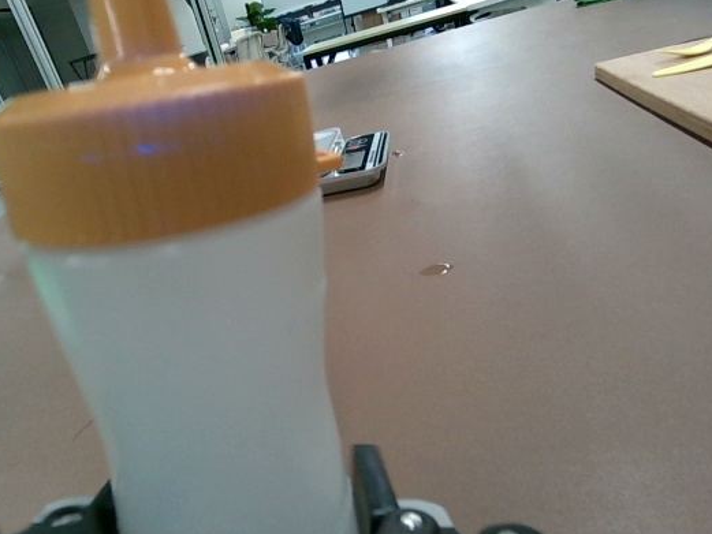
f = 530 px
Determine the vertical component, in the gripper camera image, of the bottle near <202, 359>'s offset from the gripper's pointing line. Give it in centimetres.
Answer: 5.2 centimetres up
State the lateral offset of the bottle near <202, 359> with respect to the gripper tips. Give it in centimetres.
Answer: 0.6 centimetres left
